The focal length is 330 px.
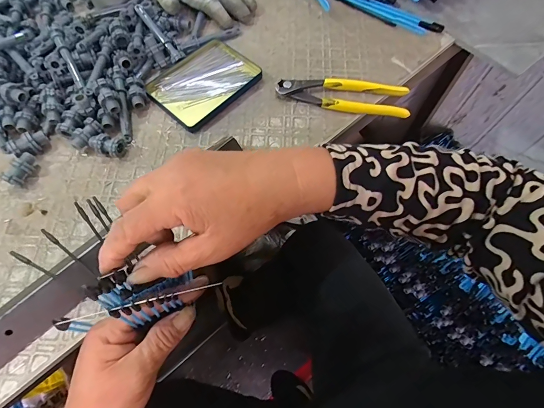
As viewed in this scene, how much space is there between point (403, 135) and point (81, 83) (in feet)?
2.392

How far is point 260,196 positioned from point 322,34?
36.9cm

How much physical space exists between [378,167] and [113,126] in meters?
0.323

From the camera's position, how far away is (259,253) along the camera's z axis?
977 mm

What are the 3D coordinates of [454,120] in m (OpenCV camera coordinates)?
(0.434, -0.198, 0.786)

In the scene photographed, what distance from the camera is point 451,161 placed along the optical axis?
251 mm

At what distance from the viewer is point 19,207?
36.3cm

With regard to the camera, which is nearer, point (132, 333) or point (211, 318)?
point (132, 333)

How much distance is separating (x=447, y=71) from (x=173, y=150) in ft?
1.964

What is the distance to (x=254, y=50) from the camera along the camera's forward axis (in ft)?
1.525

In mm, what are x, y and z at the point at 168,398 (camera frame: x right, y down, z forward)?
(-152, 287, 487)

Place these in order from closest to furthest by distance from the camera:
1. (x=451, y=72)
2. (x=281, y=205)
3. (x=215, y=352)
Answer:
(x=281, y=205) < (x=451, y=72) < (x=215, y=352)

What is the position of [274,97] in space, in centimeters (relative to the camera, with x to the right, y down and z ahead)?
(0.4, -13.8, 42.7)

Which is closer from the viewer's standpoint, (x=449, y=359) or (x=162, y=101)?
(x=162, y=101)

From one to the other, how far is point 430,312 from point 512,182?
2.020 ft

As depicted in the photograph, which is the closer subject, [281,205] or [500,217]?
[281,205]

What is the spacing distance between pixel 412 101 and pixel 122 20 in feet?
2.071

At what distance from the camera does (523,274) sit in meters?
0.217

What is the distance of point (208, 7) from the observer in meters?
0.462

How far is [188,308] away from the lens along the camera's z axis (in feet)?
0.849

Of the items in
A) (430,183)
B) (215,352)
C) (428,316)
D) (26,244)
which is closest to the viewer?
(430,183)

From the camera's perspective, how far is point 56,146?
397mm

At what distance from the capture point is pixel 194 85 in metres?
0.435
